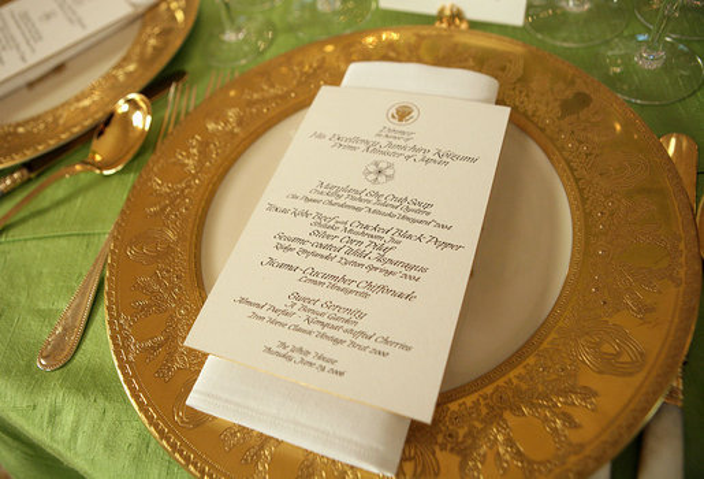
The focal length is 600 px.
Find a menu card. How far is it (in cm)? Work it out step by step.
Pixel: (361, 248)
Edges: (290, 379), (443, 97)
Span in pixels = sqrt((443 - 290)**2 + (379 - 97)**2) = 321 px
Physical span ~ 14.5 cm
Depth = focal length * physical span / span in pixels = 600 * 14.5 / 321 = 27.1 cm
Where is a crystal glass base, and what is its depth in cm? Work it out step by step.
Pixel: (239, 43)
Edges: (207, 59), (272, 25)
Span in pixels = sqrt((272 - 207)**2 + (59 - 25)**2) = 73 px
Physical span ~ 5.4 cm
Depth = focal length * physical span / span in pixels = 600 * 5.4 / 73 = 44.4 cm
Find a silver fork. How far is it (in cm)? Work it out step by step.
Pixel: (89, 285)
Edges: (45, 370), (215, 71)
Span in pixels = sqrt((215 - 45)**2 + (370 - 71)**2) = 344 px
Physical span ~ 18.8 cm
Depth = focal length * physical span / span in pixels = 600 * 18.8 / 344 = 32.8 cm
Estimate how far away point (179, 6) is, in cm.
44.5
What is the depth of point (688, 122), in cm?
34.0
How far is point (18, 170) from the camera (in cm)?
39.4
